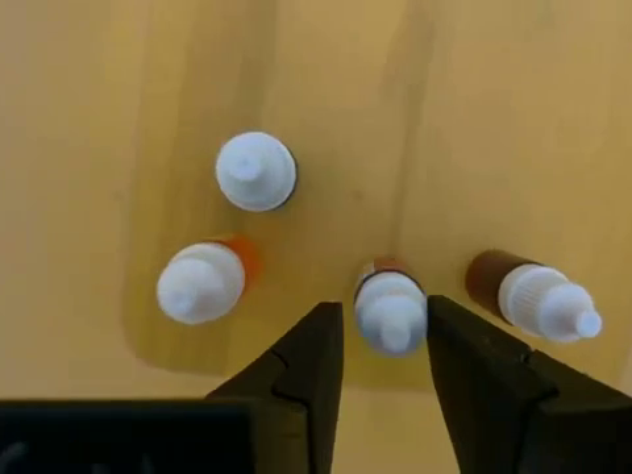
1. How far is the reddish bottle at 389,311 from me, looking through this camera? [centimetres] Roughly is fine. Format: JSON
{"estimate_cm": 10}
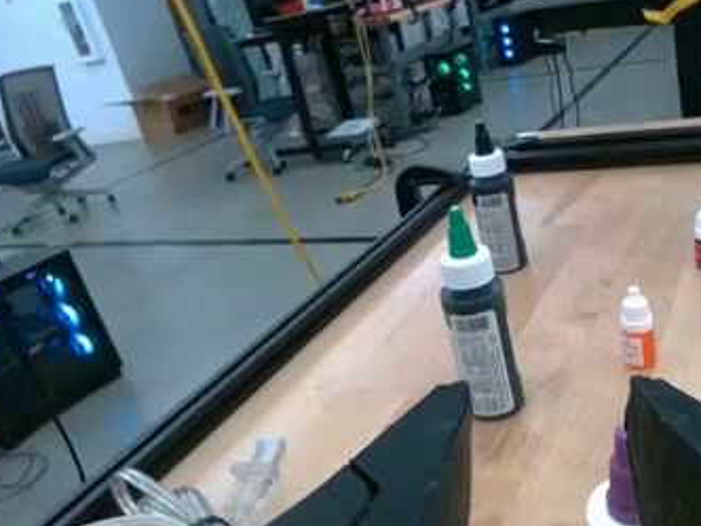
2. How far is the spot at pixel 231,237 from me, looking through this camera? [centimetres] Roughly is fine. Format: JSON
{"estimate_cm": 361}
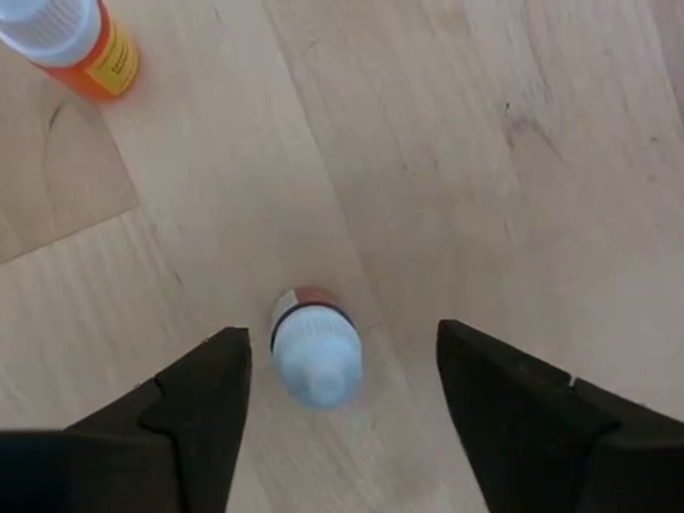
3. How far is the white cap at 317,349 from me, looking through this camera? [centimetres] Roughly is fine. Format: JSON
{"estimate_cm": 8}
